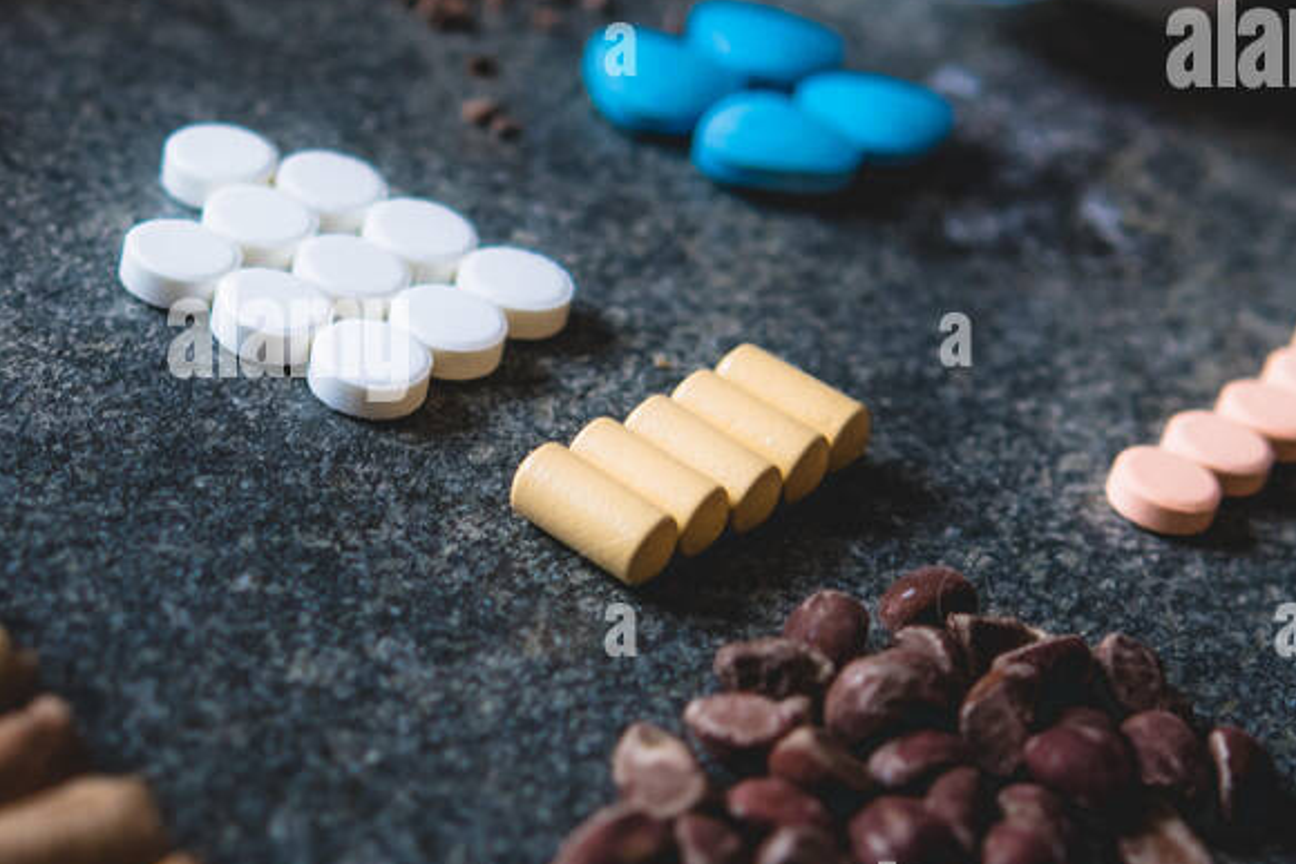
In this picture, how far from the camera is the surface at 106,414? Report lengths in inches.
10.9 in.
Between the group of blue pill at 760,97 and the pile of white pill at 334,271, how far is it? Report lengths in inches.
2.2 in.
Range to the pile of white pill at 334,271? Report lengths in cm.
28.6 cm.
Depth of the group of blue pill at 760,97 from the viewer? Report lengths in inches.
12.4 in.
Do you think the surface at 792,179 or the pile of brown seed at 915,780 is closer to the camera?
The pile of brown seed at 915,780.
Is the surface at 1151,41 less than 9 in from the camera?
No.
